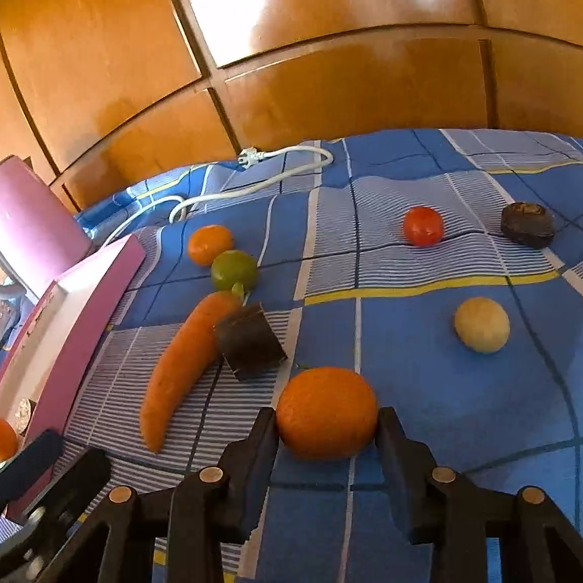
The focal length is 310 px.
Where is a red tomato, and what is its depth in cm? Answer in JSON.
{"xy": [423, 227], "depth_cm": 18.7}
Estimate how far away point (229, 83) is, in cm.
32.1
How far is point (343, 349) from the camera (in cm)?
15.9
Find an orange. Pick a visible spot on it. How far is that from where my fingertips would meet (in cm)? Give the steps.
Where the fingertips would meet: at (327, 416), depth ≈ 12.9 cm
Orange: at (328, 407), depth ≈ 10.2 cm
Ahead = object depth − fingertip depth = 10.2 − 12.9 = -2.7 cm
Right of the fingertips ≈ 0.0 cm
Down from the fingertips ≈ -1.1 cm
Distance = √(ahead² + right² + down²) = √((-2.7)² + 0.0² + (-1.1)²) = 2.9 cm
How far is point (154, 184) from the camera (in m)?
0.420
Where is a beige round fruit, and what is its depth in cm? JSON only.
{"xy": [482, 323], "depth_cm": 12.8}
